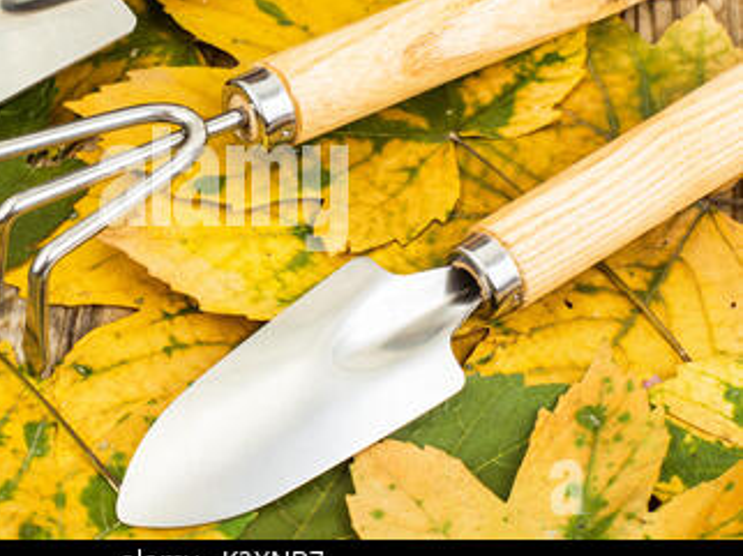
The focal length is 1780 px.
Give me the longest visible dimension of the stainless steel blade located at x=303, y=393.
The true length of the stainless steel blade located at x=303, y=393, not its pixel size, is 11.3 centimeters.

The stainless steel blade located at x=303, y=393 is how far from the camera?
From where the picture was taken, the stainless steel blade located at x=303, y=393 is about 48.1 centimeters away.

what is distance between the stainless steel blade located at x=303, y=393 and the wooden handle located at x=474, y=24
The distance of the stainless steel blade located at x=303, y=393 from the wooden handle located at x=474, y=24 is about 12.4 centimeters.

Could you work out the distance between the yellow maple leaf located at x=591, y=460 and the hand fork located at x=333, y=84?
The real-world distance between the yellow maple leaf located at x=591, y=460 and the hand fork located at x=333, y=84 is approximately 12.7 centimeters.

